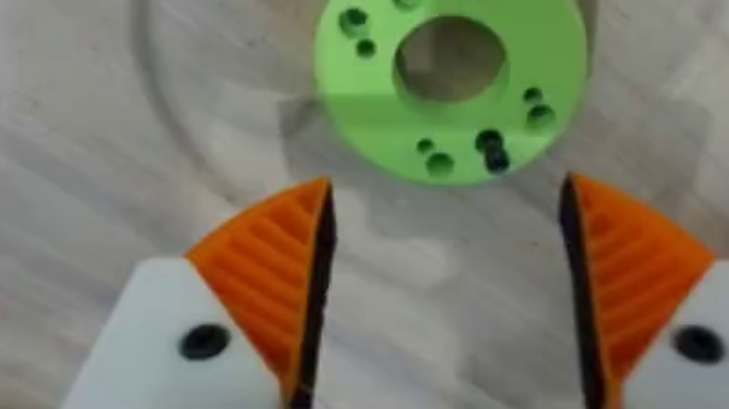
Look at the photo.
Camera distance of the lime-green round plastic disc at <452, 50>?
I'd say 23 cm.
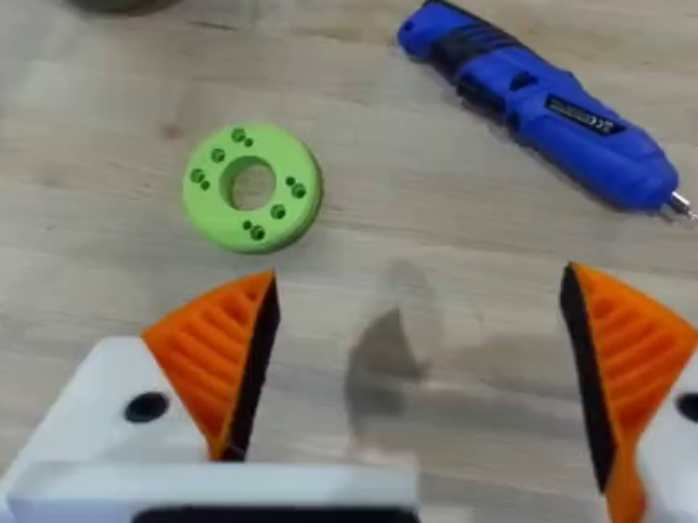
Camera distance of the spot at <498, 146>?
I'd say 40 cm.
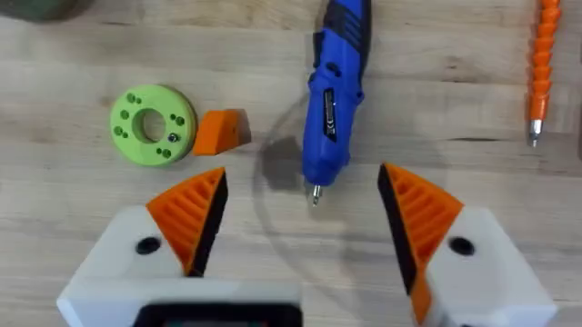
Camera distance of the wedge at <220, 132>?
I'd say 30 cm.
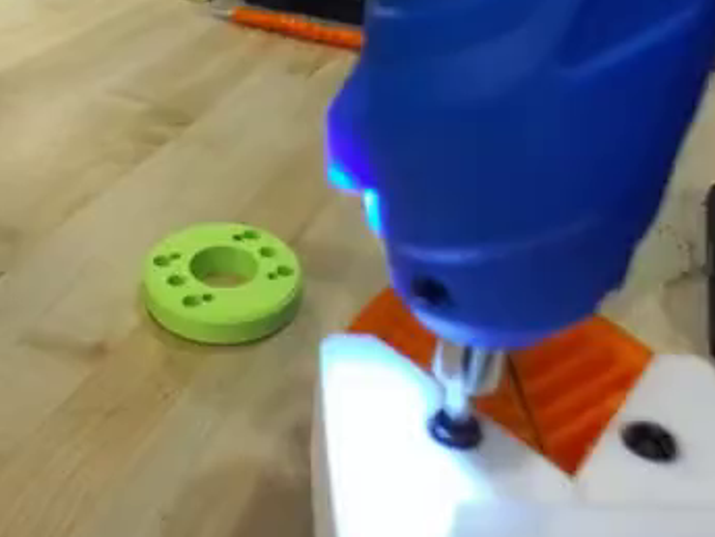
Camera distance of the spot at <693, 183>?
I'd say 60 cm.
